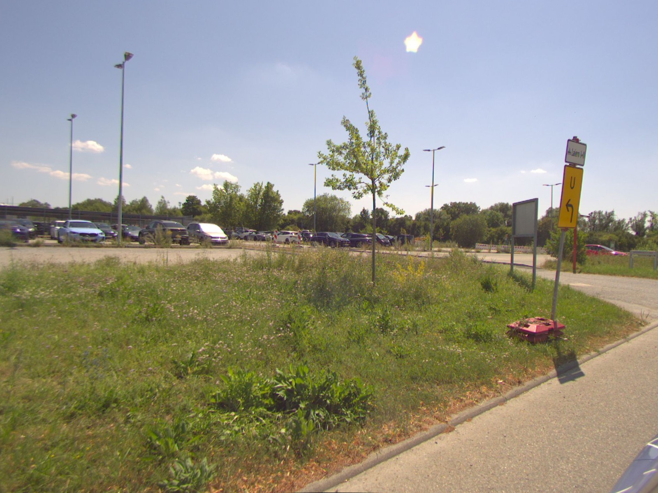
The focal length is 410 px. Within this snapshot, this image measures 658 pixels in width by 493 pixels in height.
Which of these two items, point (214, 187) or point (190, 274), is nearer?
point (190, 274)

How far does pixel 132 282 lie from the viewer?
23.1ft

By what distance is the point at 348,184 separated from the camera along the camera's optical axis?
873 cm

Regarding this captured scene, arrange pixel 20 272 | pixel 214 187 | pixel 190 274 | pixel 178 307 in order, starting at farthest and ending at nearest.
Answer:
pixel 214 187, pixel 190 274, pixel 20 272, pixel 178 307

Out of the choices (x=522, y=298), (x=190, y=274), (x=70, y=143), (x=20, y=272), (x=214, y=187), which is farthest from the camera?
(x=214, y=187)

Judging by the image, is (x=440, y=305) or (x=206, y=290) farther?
(x=440, y=305)

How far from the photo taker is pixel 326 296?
719cm

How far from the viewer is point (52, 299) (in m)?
5.85

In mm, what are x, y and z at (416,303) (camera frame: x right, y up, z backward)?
(1610, -1011, -7483)

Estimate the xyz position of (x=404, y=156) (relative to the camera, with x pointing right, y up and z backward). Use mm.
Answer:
(1548, 1761, -8294)

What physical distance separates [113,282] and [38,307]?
1079 mm

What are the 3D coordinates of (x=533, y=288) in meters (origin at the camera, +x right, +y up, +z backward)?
(5.10, -1.00, -10.15)

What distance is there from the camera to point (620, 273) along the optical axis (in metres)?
18.9

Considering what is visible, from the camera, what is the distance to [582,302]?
29.6 feet

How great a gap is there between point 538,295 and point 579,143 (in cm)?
425

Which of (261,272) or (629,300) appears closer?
(261,272)

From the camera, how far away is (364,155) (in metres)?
8.51

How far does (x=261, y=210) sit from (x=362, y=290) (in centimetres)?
5846

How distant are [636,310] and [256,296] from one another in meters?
8.20

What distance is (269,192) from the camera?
210 ft

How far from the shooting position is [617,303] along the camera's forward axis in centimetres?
924

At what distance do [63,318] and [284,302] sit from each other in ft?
10.1

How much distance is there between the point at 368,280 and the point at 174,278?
13.4ft
